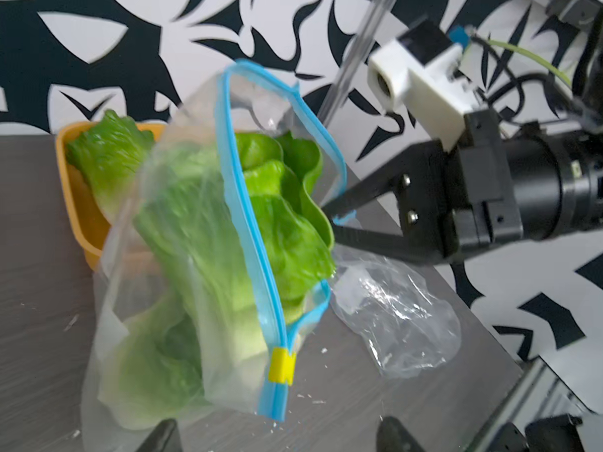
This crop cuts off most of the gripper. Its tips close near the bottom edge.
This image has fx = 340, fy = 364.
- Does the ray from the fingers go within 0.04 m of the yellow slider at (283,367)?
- Yes
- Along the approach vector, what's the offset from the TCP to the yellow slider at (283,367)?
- 38 mm
